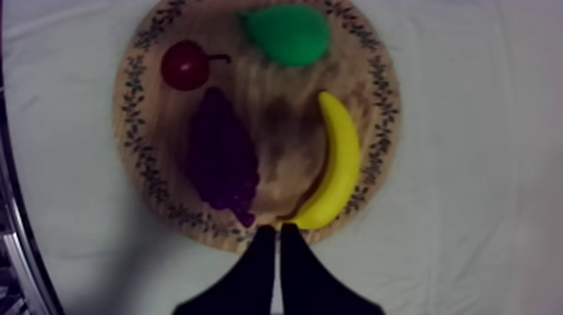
As far as I can tell, the grapes at <219, 158> are 27 centimetres from the camera.
As far as I can tell, the banana at <337, 162> is 31 centimetres from the camera.
As far as I can tell, the point at <460, 247> is 41 centimetres from the camera.
As far as I can tell, the point at <550, 130> is 43 centimetres from the camera.
As far as I can tell, the point at <320, 195> is 32 centimetres from the camera.
As far as I can tell, the point at <224, 52> is 30 centimetres from the camera.
From the viewpoint of this photo, the point at <183, 61> is 26 centimetres away.
Going straight from the banana at <337, 162> to the grapes at <219, 158> covers 11 centimetres.
